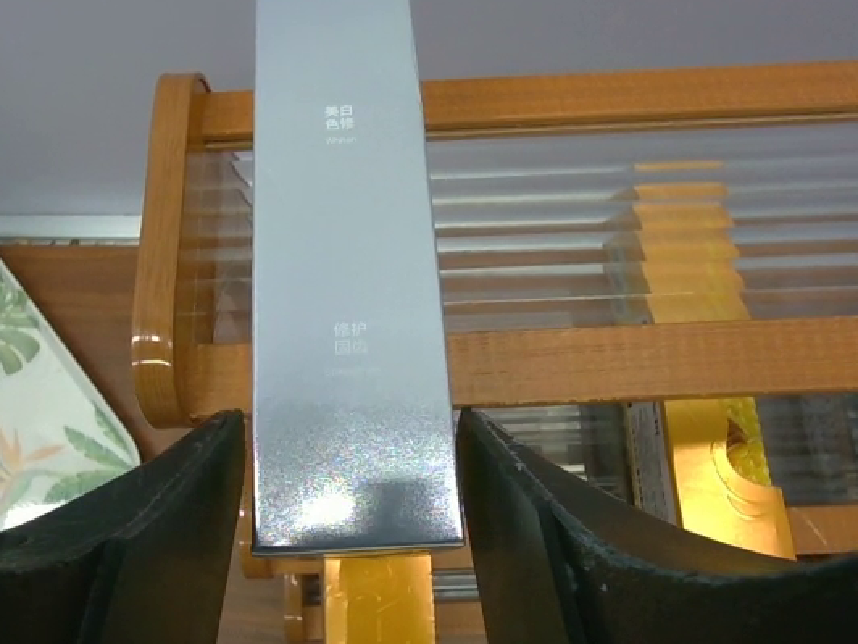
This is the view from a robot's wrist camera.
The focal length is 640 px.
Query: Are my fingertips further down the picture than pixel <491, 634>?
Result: No.
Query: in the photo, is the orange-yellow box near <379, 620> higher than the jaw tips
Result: No.
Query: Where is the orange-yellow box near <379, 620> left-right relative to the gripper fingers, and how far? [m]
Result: 0.010m right.
